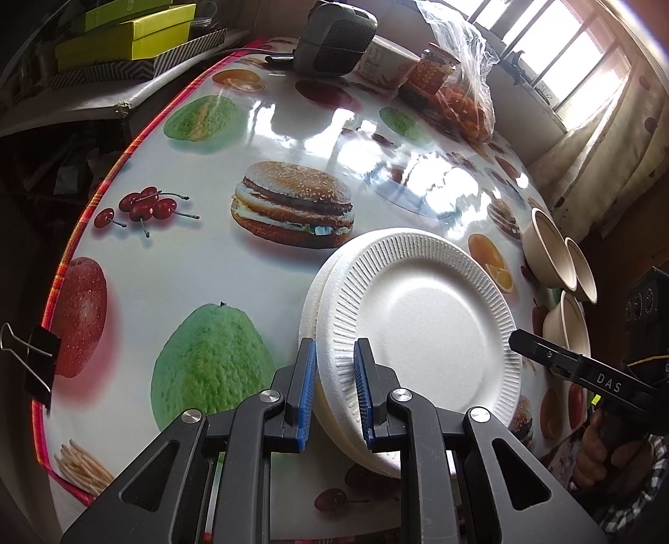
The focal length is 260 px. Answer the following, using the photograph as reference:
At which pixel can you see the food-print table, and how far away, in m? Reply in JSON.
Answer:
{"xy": [175, 275], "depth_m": 0.136}

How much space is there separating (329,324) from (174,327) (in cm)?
8.9

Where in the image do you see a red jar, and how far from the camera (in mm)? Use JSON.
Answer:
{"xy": [435, 70], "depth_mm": 302}

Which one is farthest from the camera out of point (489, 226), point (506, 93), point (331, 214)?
point (506, 93)

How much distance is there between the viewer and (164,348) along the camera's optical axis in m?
0.118

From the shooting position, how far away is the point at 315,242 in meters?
0.180

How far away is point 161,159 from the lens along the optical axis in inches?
6.33

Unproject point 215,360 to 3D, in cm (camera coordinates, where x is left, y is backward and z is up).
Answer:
(6.5, -12.7, -4.4)

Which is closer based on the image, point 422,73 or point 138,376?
point 138,376

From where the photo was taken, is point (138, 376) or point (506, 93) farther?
point (506, 93)

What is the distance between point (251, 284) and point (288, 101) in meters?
0.236

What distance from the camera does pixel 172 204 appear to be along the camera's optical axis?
151 millimetres

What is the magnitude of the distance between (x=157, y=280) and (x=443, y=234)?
0.244m

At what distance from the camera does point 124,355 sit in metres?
0.106

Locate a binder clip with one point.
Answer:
(37, 359)

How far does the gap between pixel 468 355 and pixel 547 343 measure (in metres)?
0.069

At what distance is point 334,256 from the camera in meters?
0.157

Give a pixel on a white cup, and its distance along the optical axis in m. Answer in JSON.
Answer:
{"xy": [385, 62], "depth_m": 0.329}

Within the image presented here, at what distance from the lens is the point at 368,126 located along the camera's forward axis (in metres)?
0.276

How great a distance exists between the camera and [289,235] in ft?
0.573

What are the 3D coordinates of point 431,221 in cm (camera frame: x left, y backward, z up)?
(-9.7, -23.5, 5.8)
